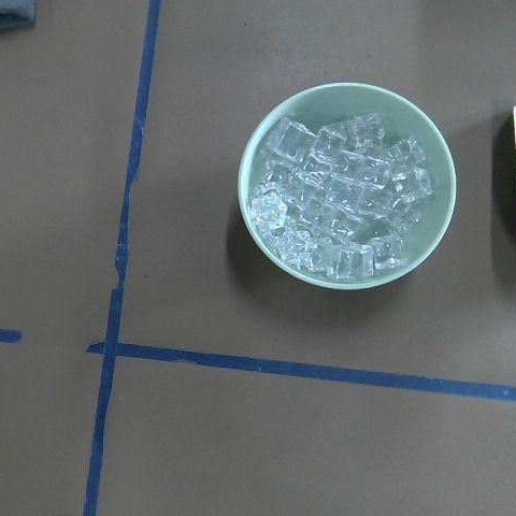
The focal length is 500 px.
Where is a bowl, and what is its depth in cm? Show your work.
Pixel: (325, 104)
Edges: (238, 186), (455, 186)
Size in pixels = 455 - 238 = 217 px
Real size ≈ 13.7 cm
Distance from the camera = focal length · real size / size in pixels = 500 · 13.7 / 217 = 31.6 cm
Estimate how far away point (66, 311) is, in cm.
38.9
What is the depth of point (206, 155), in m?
0.39
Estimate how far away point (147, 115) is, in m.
0.40
